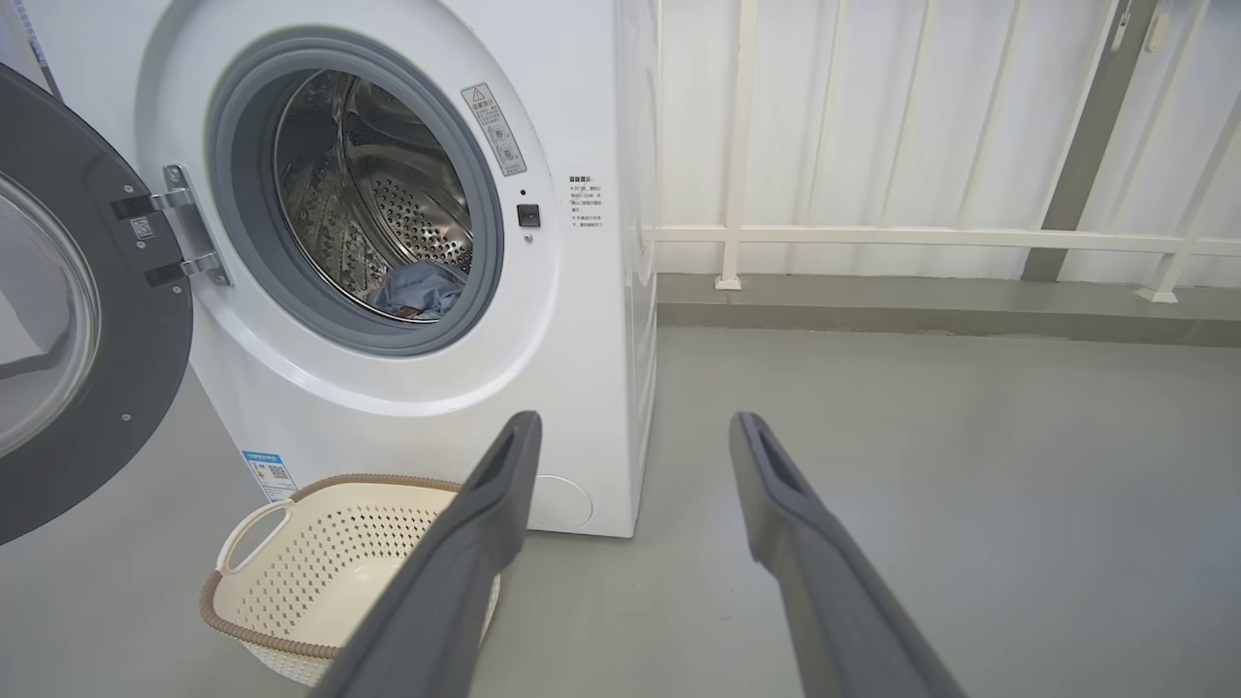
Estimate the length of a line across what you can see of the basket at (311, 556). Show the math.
True span ≈ 21.8 cm
Opposite edges: (245, 646), (372, 475)
Span in pixels = sqrt((372 - 245)^2 + (646 - 475)^2) = 213 px
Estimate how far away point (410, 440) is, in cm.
59.9
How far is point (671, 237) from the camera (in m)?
1.207
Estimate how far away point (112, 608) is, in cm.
58.5
